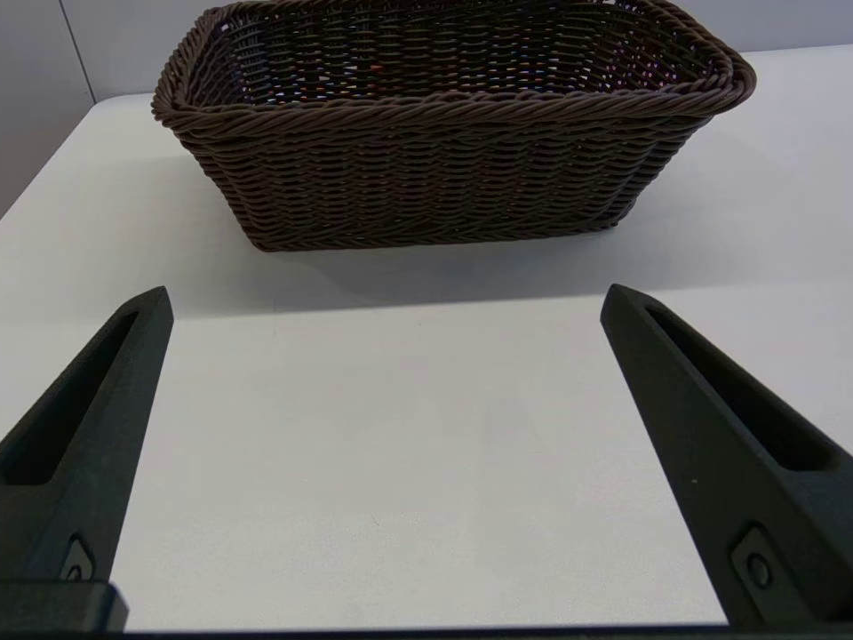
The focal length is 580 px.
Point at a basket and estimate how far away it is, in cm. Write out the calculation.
Position in the image: (449, 151)
Edges: (164, 126), (702, 126)
Size in pixels = 702 - 164 = 538 px
Real size ≈ 25.7 cm
Distance from the camera = focal length * real size / size in pixels = 580 * 25.7 / 538 = 27.7 cm
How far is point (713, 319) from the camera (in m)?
0.286
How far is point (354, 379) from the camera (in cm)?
27.1
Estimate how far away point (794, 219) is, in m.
0.349
